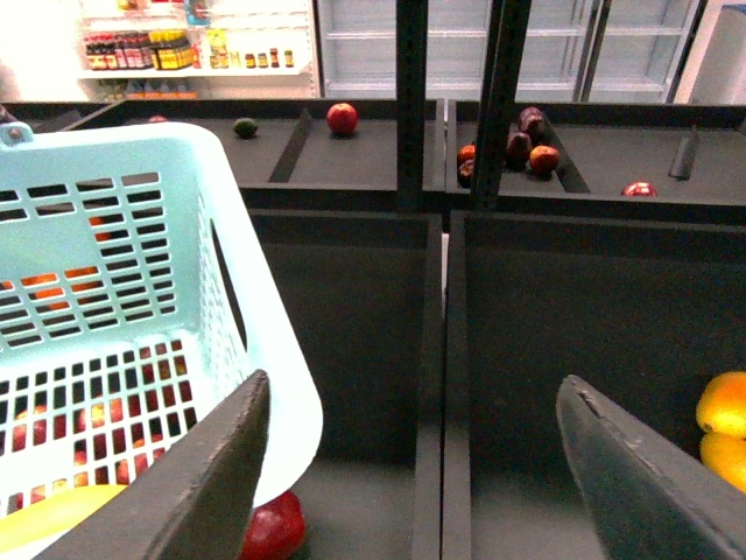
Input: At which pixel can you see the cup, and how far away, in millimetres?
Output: Not in frame
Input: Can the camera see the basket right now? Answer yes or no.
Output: Yes
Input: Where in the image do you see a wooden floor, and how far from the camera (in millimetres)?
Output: Not found
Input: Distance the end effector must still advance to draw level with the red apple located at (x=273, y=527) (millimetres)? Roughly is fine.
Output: 187 mm
